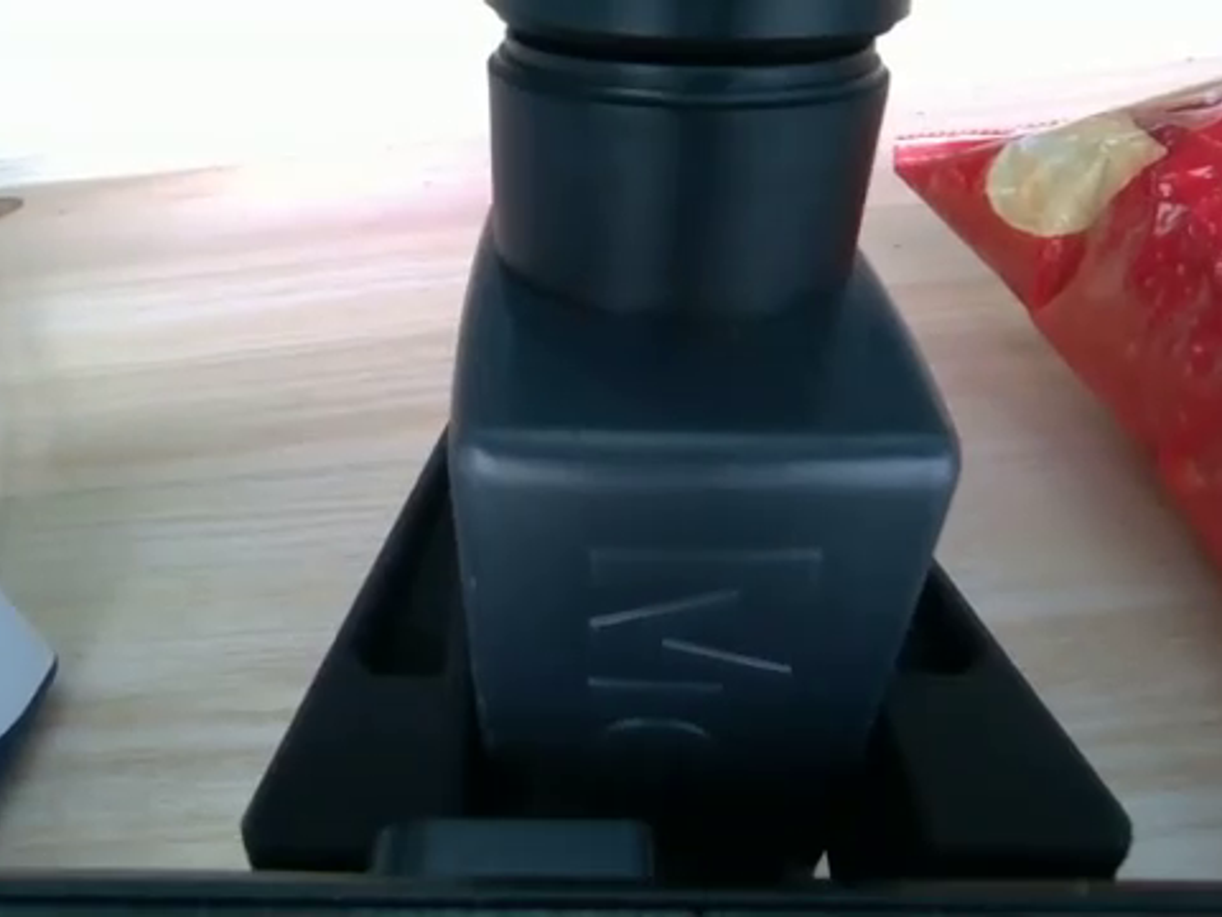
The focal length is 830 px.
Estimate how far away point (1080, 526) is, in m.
0.19
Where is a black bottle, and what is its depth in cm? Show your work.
Pixel: (709, 449)
Edge pixels: (454, 399), (938, 399)
Size in the image = 938 - 454 = 484 px
True size ≈ 3.6 cm
Depth = focal length × true size / size in the image = 830 × 3.6 / 484 = 6.2 cm
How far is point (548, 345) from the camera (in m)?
0.07
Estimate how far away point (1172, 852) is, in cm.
13.4
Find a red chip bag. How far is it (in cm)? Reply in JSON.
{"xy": [1177, 220], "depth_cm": 16.4}
